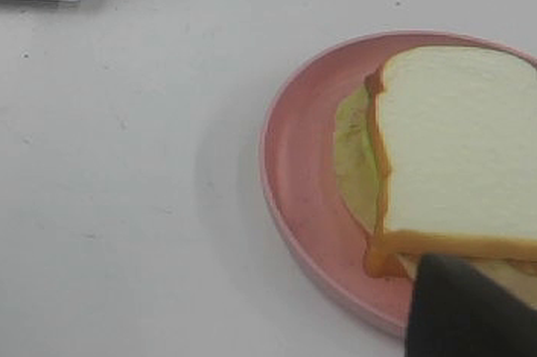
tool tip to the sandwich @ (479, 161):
12.0 in
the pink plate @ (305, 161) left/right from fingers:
2.9 in right
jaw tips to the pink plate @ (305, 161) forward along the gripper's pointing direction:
11.9 in
